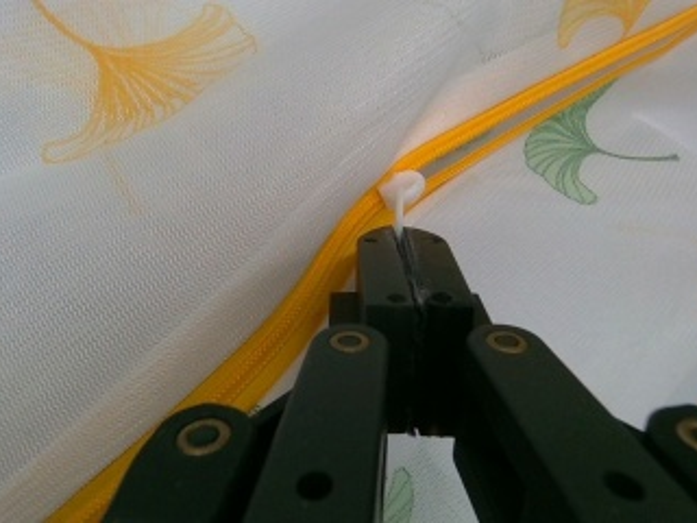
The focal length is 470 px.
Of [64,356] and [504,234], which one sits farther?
[504,234]

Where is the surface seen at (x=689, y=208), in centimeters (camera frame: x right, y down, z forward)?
(13.5, -2.1, 18.5)

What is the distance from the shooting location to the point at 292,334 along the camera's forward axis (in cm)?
10.9

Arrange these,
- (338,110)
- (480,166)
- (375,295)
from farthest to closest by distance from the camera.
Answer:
(480,166) > (338,110) > (375,295)

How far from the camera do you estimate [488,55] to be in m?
0.149

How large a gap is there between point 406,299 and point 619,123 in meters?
0.148

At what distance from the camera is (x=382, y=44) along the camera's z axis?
121 millimetres

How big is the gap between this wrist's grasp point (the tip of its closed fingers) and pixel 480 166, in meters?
0.063

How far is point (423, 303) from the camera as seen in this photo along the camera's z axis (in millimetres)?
82

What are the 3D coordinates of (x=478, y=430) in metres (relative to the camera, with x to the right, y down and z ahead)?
(0.020, 0.026, 0.071)

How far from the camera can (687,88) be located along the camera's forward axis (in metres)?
0.189

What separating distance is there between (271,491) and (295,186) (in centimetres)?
7.3

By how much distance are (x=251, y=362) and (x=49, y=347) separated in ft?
0.128

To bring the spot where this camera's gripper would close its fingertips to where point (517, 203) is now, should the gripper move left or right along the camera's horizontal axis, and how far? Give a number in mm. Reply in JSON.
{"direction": "right", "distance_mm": 47}

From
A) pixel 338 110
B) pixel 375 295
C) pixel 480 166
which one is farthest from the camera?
pixel 480 166

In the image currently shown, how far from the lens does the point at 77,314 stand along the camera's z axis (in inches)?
3.55

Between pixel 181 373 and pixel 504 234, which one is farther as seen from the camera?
pixel 504 234

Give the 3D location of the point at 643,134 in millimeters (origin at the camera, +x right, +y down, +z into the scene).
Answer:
(115, -50, 183)

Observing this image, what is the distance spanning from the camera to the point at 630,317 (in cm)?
17.0

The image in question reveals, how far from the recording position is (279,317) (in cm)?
10.9

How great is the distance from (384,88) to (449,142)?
29 mm

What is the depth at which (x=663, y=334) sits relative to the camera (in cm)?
17.5

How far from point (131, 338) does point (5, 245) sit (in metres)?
0.029

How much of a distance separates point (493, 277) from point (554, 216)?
0.123 feet

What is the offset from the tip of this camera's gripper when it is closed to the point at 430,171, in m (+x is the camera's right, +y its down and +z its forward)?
(0.013, -0.028, 0.027)

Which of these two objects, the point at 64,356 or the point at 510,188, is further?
the point at 510,188

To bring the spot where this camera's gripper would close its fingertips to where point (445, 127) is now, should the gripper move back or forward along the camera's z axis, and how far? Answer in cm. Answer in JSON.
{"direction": "forward", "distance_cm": 3.0}
